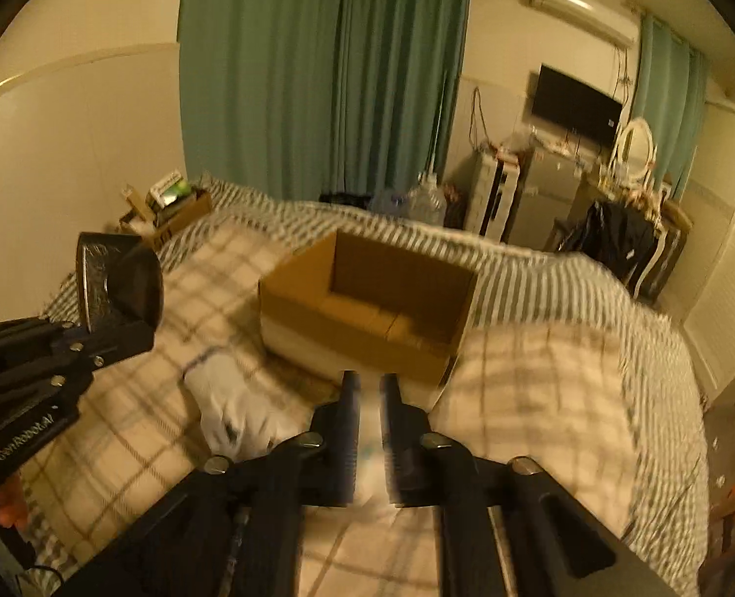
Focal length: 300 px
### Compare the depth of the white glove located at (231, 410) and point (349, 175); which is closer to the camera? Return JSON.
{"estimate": "white glove located at (231, 410)"}

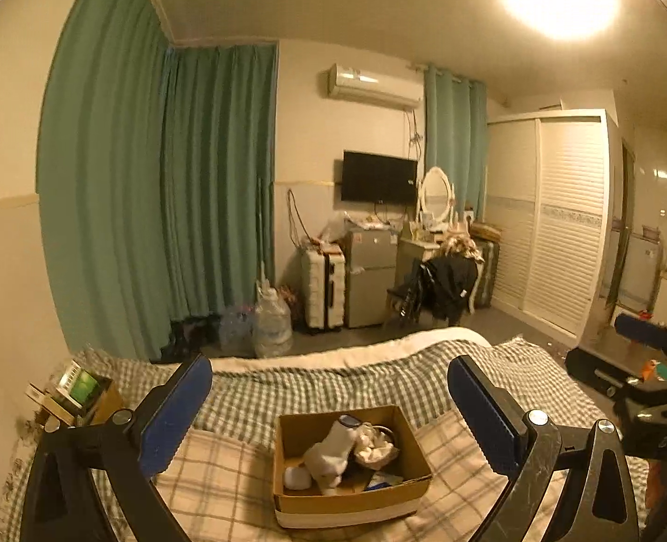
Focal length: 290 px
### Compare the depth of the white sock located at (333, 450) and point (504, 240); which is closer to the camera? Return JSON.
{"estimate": "white sock located at (333, 450)"}

